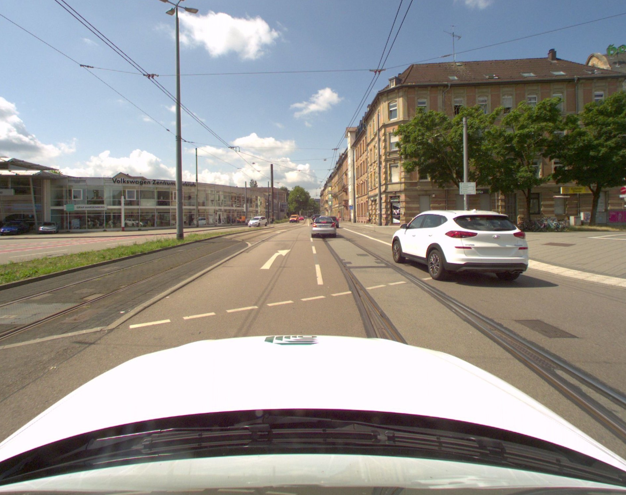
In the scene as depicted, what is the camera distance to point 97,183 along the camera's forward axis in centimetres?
4028

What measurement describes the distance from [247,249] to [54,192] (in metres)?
41.1

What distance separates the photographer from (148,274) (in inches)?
338

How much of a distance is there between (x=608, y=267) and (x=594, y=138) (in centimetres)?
2503

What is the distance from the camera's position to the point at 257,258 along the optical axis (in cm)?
1178

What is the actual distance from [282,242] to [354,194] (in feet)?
132

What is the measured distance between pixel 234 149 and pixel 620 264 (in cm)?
1713

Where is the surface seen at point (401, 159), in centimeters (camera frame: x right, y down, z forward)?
(970, -974, 3576)

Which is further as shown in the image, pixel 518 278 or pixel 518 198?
pixel 518 198

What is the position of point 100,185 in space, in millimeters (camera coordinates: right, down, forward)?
(-28908, -8178, 40455)

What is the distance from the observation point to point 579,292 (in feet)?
22.8

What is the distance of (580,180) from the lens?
29.0m

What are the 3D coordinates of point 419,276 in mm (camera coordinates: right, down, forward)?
(2644, 692, 8431)

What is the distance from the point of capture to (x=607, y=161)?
2696cm

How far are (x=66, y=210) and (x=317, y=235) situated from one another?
3730cm

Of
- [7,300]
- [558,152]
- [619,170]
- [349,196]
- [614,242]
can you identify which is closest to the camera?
[7,300]

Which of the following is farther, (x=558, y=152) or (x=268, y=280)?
(x=558, y=152)

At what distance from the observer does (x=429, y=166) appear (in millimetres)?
29153

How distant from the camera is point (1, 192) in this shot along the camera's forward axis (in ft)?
114

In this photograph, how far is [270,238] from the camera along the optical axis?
21.9 m

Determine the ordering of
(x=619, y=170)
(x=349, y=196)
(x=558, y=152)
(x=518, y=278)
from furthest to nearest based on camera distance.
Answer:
1. (x=349, y=196)
2. (x=558, y=152)
3. (x=619, y=170)
4. (x=518, y=278)

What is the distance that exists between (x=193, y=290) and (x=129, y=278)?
293cm
